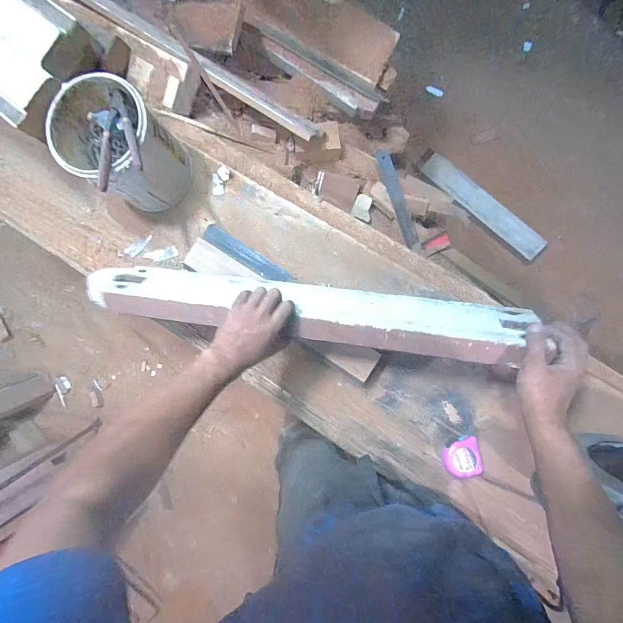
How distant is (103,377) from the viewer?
55.68 inches

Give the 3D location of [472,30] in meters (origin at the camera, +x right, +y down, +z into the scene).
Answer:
(0.711, -1.239, 1.532)

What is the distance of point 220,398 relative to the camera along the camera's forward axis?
53.34 inches

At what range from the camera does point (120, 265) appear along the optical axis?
0.777 meters

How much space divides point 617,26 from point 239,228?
72.25 inches

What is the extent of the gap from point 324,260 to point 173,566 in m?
1.403

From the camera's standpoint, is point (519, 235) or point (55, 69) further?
point (519, 235)

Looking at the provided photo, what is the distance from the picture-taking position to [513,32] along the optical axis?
1.530m

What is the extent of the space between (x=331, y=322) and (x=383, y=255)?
26.1 centimetres

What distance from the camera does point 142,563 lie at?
1.356m

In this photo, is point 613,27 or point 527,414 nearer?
point 527,414

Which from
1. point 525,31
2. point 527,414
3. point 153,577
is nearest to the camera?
point 527,414

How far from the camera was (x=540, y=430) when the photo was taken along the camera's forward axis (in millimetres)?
443

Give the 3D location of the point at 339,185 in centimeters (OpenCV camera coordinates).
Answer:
(7.3, -33.1, 91.2)

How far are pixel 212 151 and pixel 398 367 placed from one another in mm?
617

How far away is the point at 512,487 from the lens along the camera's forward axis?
2.114ft

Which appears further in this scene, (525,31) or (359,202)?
(525,31)

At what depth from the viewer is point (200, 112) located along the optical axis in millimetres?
846

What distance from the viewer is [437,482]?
2.189 feet

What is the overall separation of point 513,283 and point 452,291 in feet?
2.999

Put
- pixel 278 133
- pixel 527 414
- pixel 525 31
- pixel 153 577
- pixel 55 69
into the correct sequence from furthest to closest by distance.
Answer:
pixel 525 31 → pixel 153 577 → pixel 278 133 → pixel 55 69 → pixel 527 414

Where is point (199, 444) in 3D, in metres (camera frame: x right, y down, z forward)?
(-0.440, 0.526, 1.373)

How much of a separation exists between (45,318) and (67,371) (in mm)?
238
